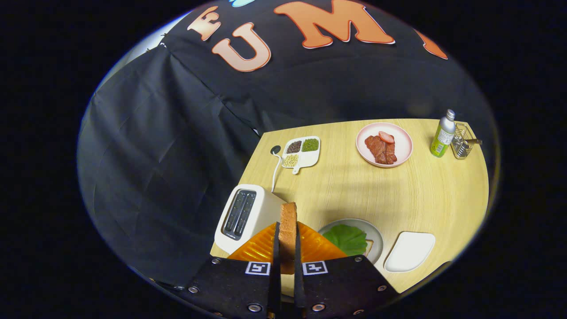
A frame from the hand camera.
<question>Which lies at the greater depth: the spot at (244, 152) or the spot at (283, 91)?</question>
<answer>That's the spot at (244, 152).</answer>
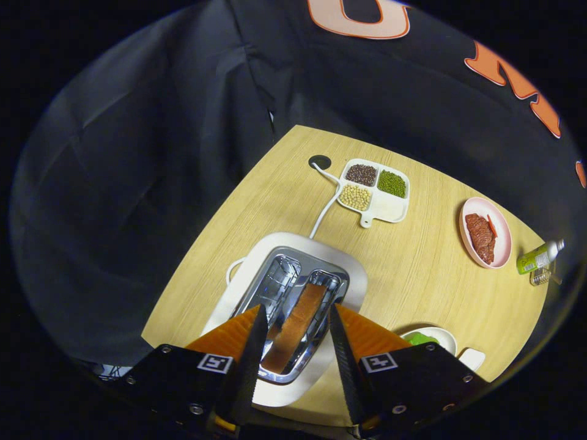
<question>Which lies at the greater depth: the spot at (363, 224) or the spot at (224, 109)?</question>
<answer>That's the spot at (224, 109).</answer>
